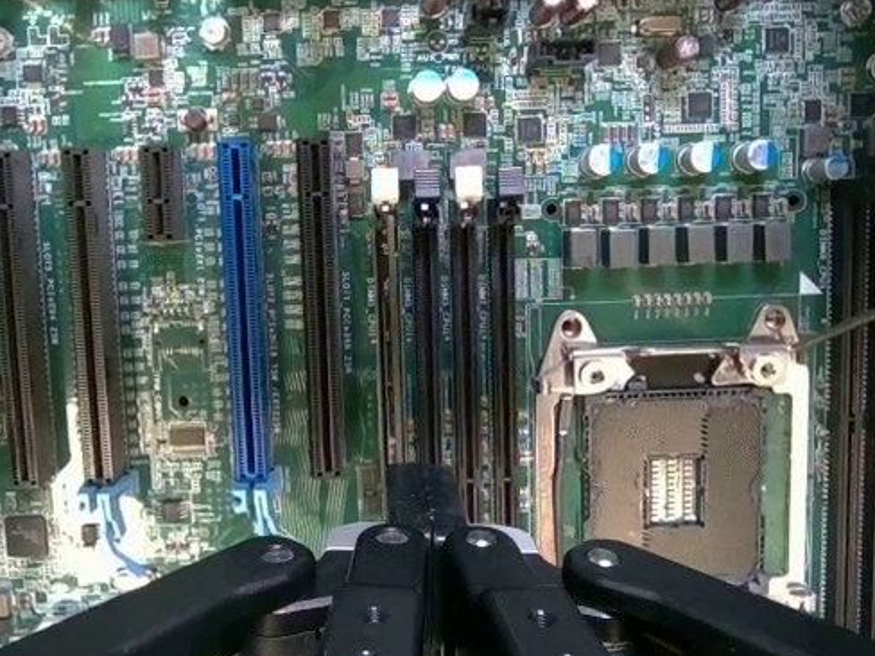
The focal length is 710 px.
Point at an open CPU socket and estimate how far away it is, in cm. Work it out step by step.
Position in the image: (682, 470)
Endpoints: (536, 461), (809, 456)
Size in pixels = √((809 − 536)² + (461 − 456)²) = 273 px
Physical size ≈ 7.8 cm
Distance = focal length × physical size ÷ size in pixels = 710 × 7.8 ÷ 273 = 20.3 cm
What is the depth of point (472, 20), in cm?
17.8
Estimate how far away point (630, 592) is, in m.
0.10
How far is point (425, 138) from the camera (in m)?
0.19
